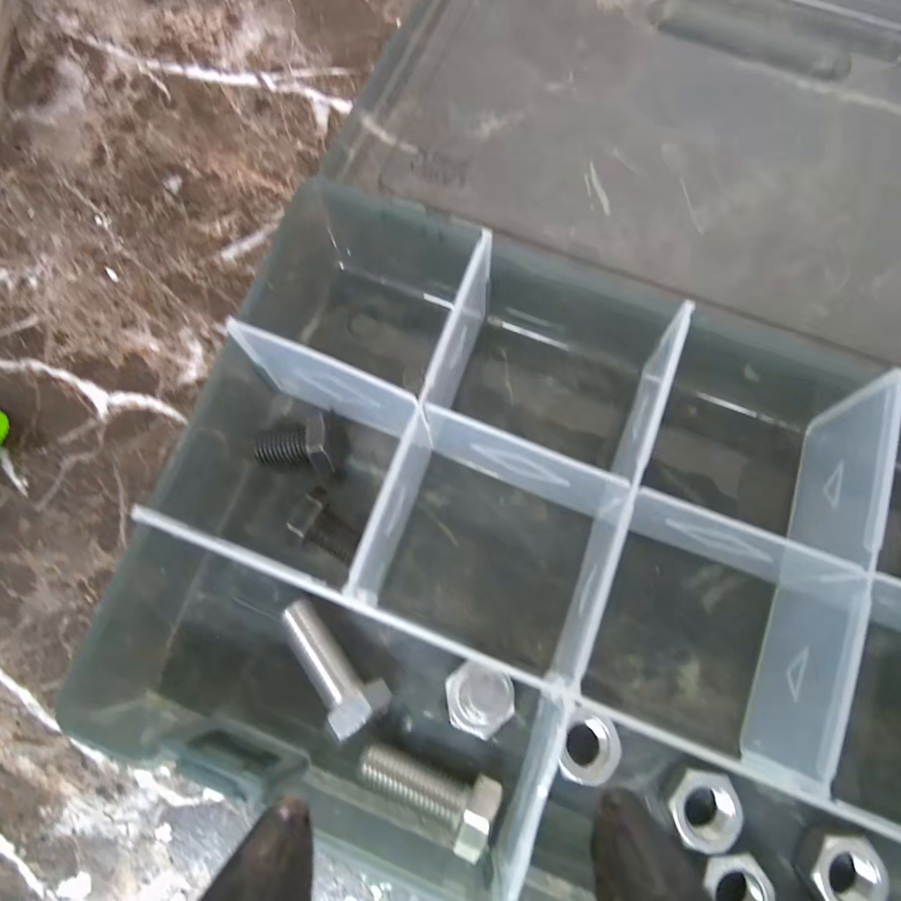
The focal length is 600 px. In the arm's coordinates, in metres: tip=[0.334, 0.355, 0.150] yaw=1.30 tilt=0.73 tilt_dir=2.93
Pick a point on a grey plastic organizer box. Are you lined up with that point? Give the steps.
Grey plastic organizer box: pixel (753, 546)
Where the gripper would land if lowered straight down: (465, 731)
Error right in the image ≈ 0.095 m
Error up in the image ≈ 0.057 m
Image right, in the arm's axes = (cos(yaw), sin(yaw)) = (cos(1.30), sin(1.30)) = (0.267, 0.964)
Image up, in the arm's axes = (-sin(yaw), cos(yaw)) = (-0.964, 0.267)
Move = error right × image right + error up × image up = 0.095 × (0.267, 0.964) + 0.057 × (-0.964, 0.267) = (-0.030, 0.107) m
New position = tip + move = (0.334, 0.355) + (-0.030, 0.107) = (0.304, 0.462) m
Distance to move = √((-0.030)² + 0.107²) = 0.111 m
Lined up (within 0.02 m)? 0.111 ≥ 0.02, so no
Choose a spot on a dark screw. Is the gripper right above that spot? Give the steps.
Dark screw: pixel (321, 528)
Where the gripper would land if lowered straight down: (465, 731)
Error right in the image ≈ -0.058 m
Error up in the image ≈ 0.071 m
Image right, in the arm's axes = (cos(yaw), sin(yaw)) = (cos(1.30), sin(1.30)) = (0.267, 0.964)
Image up, in the arm's axes = (-sin(yaw), cos(yaw)) = (-0.964, 0.267)
Move = error right × image right + error up × image up = -0.058 × (0.267, 0.964) + 0.071 × (-0.964, 0.267) = (-0.084, -0.037) m
New position = tip + move = (0.334, 0.355) + (-0.084, -0.037) = (0.250, 0.318) m
Distance to move = √((-0.084)² + (-0.037)²) = 0.092 m
Lined up (within 0.02 m)? 0.092 ≥ 0.02, so no
